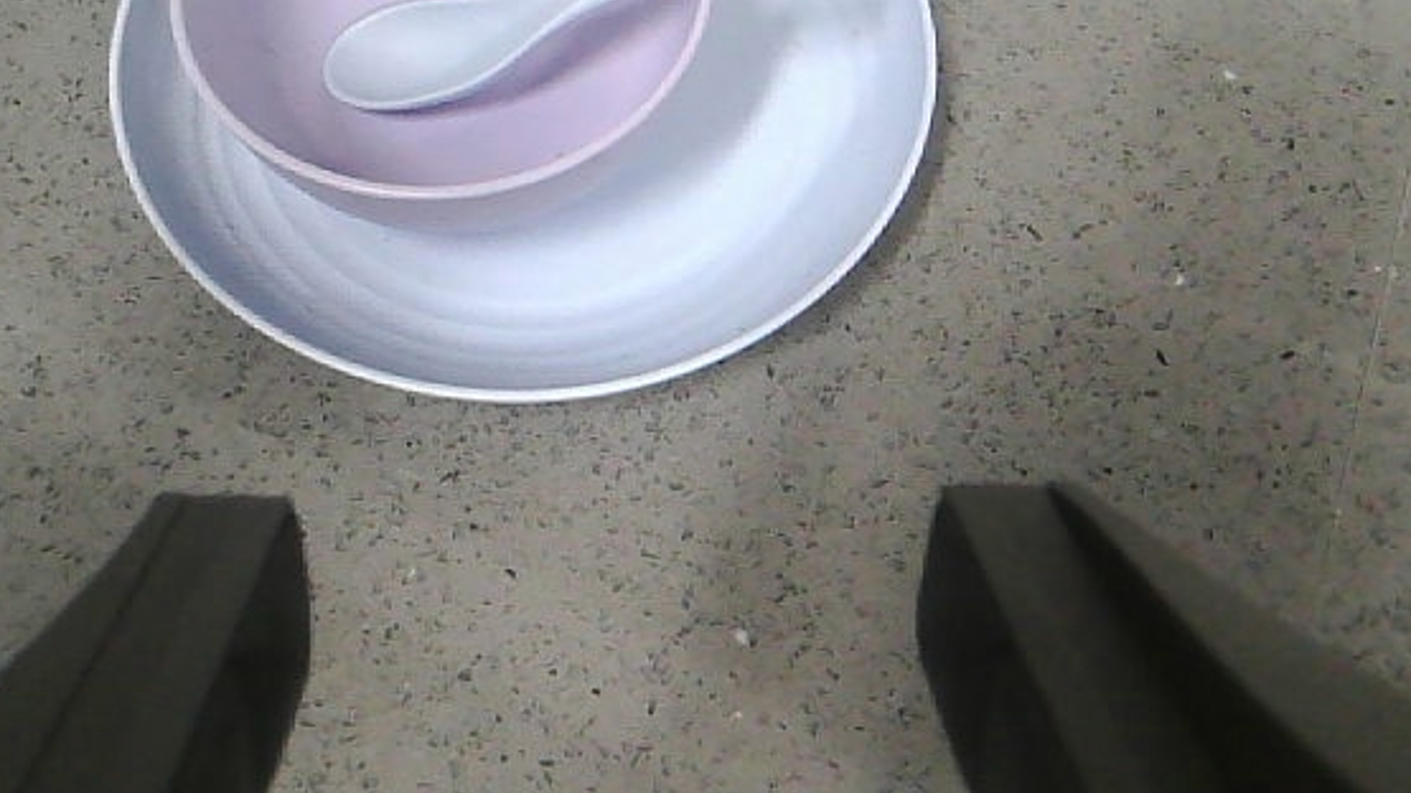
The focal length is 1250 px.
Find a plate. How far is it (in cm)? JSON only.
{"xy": [769, 171], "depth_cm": 35.2}
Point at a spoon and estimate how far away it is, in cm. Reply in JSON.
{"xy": [420, 54], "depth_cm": 36.4}
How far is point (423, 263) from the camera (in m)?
0.337
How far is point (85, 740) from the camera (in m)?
0.080
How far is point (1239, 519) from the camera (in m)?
0.311
